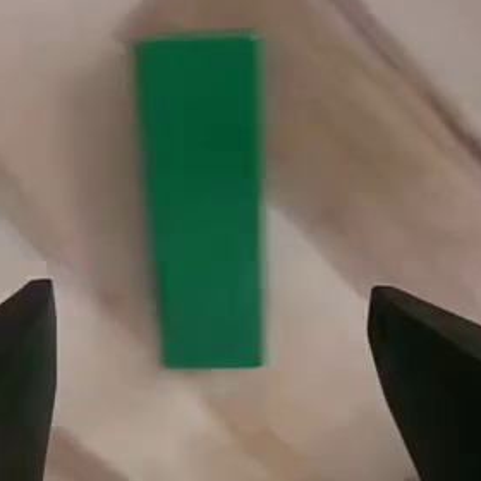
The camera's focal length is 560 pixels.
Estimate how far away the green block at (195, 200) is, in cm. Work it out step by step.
Real size ≈ 2.7 cm
Edge pixels: (143, 200), (261, 200)
Size in pixels = 261 - 143 = 118 px
Depth = focal length * real size / size in pixels = 560 * 2.7 / 118 = 12.8 cm
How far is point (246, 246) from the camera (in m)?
0.130
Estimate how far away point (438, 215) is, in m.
0.131
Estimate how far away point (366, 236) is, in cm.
13.4
